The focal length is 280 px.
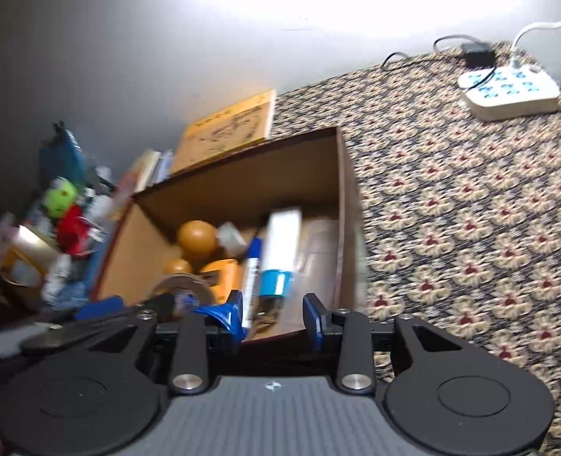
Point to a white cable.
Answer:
[547, 25]

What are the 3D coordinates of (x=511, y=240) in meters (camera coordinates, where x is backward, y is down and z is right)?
(-0.230, 0.013, 0.242)

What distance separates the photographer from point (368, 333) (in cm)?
8.0

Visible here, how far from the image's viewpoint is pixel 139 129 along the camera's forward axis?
0.714 m

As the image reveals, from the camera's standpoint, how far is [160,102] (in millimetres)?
646

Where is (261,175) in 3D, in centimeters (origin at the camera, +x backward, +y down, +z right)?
(-34.6, -6.4, -2.3)

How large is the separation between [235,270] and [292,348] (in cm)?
17.0

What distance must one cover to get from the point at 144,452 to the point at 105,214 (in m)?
0.778

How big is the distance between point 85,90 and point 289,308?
782 millimetres

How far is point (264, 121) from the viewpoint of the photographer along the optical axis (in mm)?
543

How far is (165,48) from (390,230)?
23.71 inches

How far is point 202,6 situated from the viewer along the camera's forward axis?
44.7 centimetres

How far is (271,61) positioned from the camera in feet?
1.802

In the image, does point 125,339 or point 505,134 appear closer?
point 125,339

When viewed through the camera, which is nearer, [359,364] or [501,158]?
[359,364]

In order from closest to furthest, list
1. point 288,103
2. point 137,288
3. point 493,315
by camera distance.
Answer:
point 493,315 < point 137,288 < point 288,103

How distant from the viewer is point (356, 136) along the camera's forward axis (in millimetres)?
421

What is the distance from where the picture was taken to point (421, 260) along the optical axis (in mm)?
273
